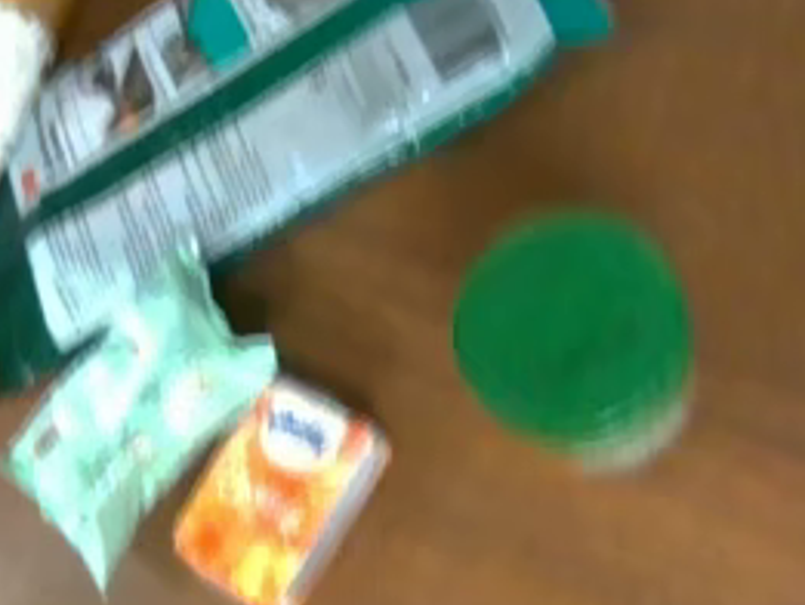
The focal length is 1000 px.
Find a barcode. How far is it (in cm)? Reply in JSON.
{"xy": [454, 29], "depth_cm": 39.1}
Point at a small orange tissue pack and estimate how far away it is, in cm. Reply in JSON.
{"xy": [297, 464], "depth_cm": 36.2}
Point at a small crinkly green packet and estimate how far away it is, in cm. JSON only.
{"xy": [168, 378], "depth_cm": 37.4}
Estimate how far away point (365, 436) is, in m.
0.356
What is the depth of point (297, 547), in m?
0.352
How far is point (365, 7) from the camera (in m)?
0.409
